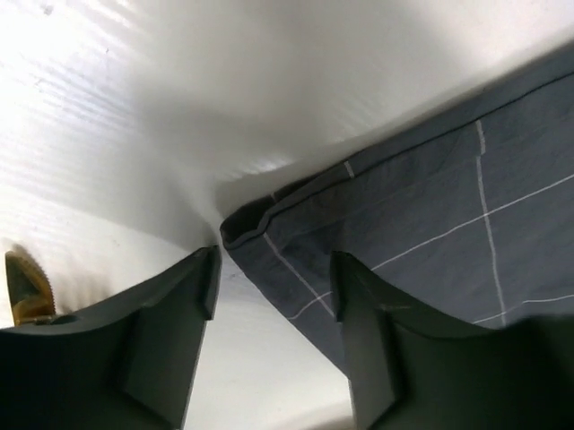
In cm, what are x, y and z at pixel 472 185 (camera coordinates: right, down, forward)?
(7.6, -1.3, 14.4)

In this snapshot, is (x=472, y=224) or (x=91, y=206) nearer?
(x=91, y=206)

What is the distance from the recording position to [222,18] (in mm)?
93

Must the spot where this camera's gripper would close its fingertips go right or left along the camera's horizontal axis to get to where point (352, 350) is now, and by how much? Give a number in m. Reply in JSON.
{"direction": "right", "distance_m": 0.027}

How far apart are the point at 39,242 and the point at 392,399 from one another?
13.5 cm

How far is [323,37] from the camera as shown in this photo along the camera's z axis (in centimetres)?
10.0

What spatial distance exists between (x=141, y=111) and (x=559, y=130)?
0.148 meters

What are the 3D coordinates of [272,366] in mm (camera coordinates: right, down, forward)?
(-10, 96, 226)

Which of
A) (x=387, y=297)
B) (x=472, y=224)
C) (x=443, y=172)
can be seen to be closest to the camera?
(x=387, y=297)

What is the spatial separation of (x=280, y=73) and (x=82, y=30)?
5.3 centimetres

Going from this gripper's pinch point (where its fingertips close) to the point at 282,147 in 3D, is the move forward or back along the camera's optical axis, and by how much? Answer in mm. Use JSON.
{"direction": "back", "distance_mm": 28}

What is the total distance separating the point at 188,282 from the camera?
11.5 cm

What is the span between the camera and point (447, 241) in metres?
0.166

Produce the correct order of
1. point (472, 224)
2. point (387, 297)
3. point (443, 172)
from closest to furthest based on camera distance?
point (387, 297) → point (443, 172) → point (472, 224)

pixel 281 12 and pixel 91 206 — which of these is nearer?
pixel 281 12

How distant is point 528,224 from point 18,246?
22.0 cm

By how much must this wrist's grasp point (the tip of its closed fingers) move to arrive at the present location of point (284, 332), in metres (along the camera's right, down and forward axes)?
(0.005, 0.049, 0.051)

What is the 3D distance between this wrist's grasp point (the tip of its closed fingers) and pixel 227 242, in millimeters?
20

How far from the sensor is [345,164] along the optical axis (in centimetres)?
13.0

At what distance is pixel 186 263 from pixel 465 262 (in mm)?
138

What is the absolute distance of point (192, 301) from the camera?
12.0 cm

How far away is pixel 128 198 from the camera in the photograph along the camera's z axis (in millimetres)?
126

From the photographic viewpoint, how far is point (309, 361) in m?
0.228

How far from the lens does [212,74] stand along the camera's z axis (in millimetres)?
102

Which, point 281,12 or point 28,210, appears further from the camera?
point 28,210

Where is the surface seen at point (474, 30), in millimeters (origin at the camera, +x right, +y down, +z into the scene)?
(56, -56, 104)

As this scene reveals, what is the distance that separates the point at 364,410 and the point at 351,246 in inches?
2.95
